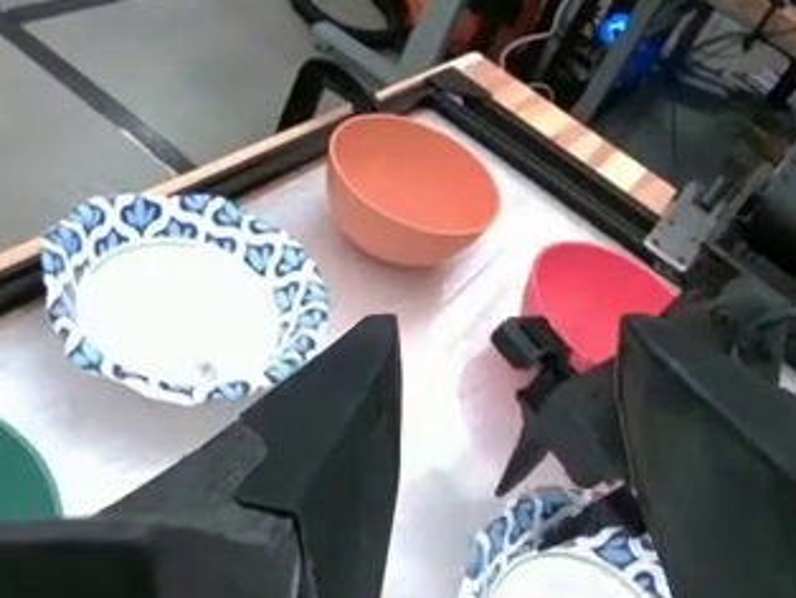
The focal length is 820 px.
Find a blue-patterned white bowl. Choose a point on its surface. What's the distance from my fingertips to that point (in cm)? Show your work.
Where the fingertips would meet: pixel (508, 353), depth ≈ 11.0 cm
Blue-patterned white bowl: pixel (186, 302), depth ≈ 58.0 cm
Ahead = object depth - fingertip depth = 58.0 - 11.0 = 47.0 cm
Right of the fingertips ≈ -18.4 cm
Down from the fingertips ≈ 4.6 cm
Straight-line distance = sqrt(ahead^2 + right^2 + down^2) = sqrt(47.0^2 + (-18.4)^2 + 4.6^2) = 50.7 cm
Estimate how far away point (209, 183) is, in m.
0.67
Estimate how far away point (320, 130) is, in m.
0.81
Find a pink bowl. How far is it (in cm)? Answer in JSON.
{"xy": [591, 285], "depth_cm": 71.3}
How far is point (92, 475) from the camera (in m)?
0.47
